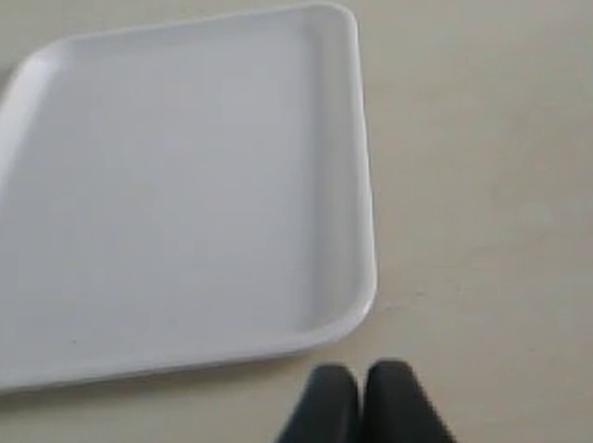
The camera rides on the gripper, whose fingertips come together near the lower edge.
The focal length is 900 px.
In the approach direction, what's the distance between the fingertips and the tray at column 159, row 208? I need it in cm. 27.9
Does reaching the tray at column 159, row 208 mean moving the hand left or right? left
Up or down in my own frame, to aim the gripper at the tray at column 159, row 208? down
